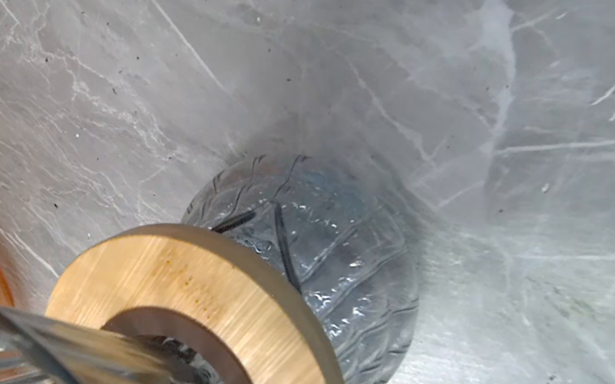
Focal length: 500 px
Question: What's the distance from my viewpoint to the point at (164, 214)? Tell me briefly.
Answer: Depth: 9.8 inches.

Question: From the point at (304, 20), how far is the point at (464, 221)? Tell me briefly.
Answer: Straight line: 3.9 inches.

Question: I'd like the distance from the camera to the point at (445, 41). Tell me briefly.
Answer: Its depth is about 8.0 inches.

